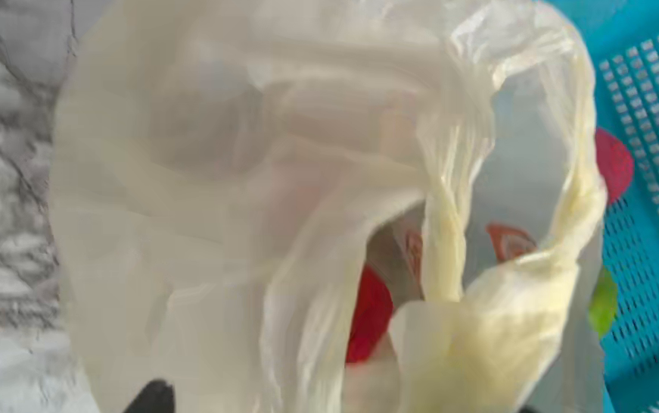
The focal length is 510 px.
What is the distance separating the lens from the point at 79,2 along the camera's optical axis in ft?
1.066

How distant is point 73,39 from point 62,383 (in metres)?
0.198

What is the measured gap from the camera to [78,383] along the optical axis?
0.301m

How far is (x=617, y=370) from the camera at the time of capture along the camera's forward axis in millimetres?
457

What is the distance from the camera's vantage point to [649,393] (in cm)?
44.5

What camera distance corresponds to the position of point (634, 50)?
18.24 inches

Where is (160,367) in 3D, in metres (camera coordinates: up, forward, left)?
(-0.057, 0.210, 0.067)

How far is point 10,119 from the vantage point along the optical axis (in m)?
0.302

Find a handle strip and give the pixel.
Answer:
[442, 360]

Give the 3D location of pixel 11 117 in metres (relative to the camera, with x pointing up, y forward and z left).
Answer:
(0.052, 0.302, 0.196)

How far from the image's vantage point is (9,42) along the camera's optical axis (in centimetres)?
30.5

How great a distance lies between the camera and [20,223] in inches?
11.75
